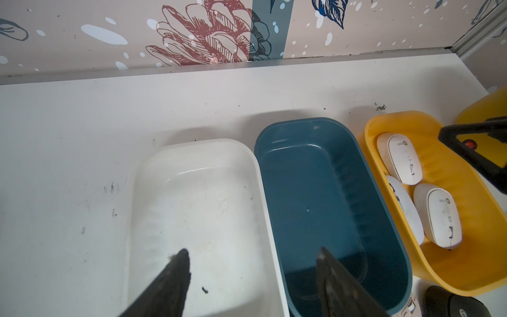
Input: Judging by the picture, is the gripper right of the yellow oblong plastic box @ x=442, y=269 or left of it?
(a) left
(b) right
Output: (a) left
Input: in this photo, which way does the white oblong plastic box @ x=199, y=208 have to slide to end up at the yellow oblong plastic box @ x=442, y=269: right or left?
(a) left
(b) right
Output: (b) right
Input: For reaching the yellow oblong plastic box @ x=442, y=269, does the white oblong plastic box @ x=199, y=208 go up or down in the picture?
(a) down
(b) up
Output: (a) down
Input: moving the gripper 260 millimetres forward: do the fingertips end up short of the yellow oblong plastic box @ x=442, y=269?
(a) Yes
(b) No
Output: (b) No
